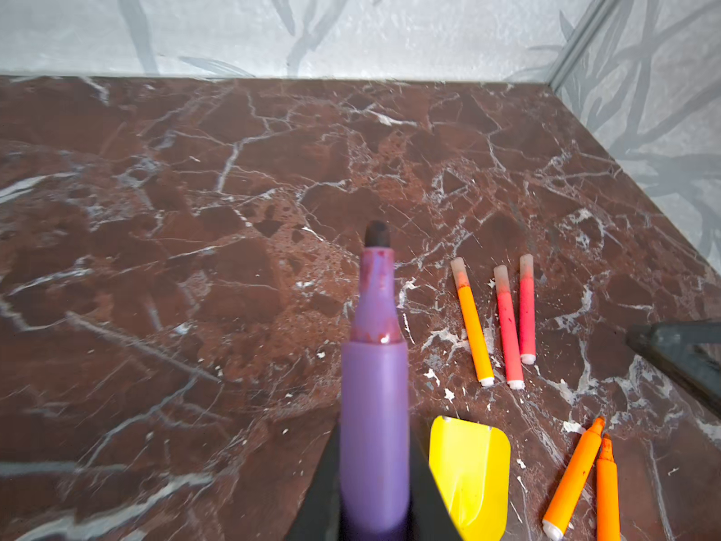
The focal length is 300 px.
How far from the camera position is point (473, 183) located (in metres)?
0.45

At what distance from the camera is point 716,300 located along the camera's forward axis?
419 millimetres

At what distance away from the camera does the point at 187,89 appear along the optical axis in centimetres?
43.5

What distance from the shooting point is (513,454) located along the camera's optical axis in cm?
27.2

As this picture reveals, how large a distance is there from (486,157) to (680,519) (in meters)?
0.45

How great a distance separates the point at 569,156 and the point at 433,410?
0.51 meters

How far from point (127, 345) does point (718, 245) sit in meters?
0.86

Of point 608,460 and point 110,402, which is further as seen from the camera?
point 608,460

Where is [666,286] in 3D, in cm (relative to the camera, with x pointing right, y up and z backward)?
(44.1, -2.1, -41.4)

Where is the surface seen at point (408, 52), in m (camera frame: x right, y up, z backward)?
(0.091, 0.377, -0.556)

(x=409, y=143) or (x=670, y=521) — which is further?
(x=409, y=143)

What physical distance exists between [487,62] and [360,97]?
326 millimetres

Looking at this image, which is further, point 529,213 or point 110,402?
point 529,213

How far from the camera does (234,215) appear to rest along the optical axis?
0.35 metres

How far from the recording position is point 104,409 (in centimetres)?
24.2

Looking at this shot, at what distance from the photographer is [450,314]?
33.0cm

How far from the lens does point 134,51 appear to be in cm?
43.7
